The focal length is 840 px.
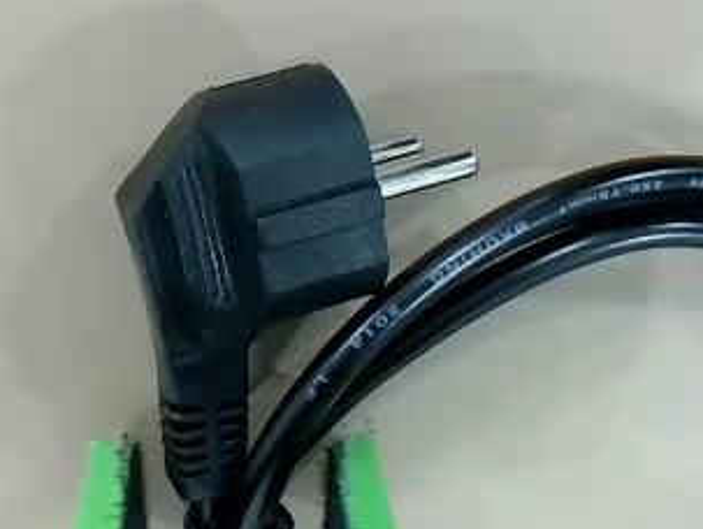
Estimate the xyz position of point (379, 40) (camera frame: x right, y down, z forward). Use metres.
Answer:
(0.005, -0.039, 0.143)

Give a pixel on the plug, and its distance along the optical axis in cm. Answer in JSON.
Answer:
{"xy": [254, 228], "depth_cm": 11.4}

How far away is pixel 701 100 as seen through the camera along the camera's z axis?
155mm

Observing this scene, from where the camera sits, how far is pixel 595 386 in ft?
0.54

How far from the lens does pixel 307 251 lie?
0.382ft

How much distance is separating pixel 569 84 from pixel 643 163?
2.1 cm

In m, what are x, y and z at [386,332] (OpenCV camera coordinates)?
(0.006, 0.011, 0.138)

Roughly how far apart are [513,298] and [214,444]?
0.185 ft

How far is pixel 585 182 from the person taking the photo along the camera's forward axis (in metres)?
0.14

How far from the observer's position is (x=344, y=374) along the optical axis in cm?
14.0

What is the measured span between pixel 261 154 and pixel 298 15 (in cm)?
3.9

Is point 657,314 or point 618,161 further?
point 657,314

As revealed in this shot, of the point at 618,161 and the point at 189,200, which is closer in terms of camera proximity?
the point at 189,200

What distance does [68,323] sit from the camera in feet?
0.47

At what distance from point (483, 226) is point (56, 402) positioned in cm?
8.3

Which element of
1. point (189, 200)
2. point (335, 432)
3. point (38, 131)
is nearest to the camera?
point (189, 200)

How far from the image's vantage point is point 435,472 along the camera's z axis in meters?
0.16

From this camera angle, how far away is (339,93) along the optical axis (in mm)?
117
